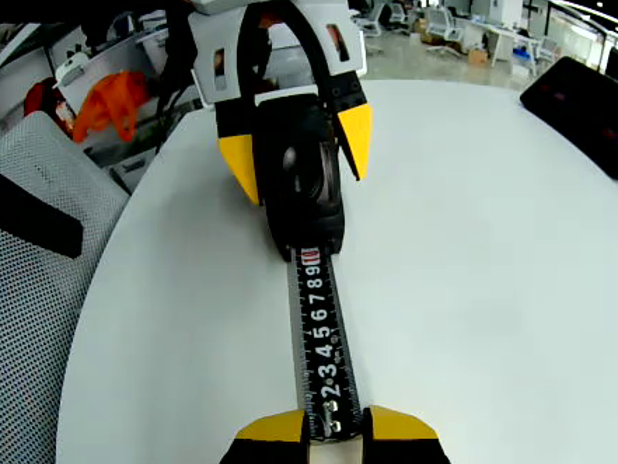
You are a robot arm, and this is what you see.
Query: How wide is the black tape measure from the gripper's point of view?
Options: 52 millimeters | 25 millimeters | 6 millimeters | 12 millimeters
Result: 25 millimeters
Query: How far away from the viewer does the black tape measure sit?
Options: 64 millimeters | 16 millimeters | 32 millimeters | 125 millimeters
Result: 125 millimeters
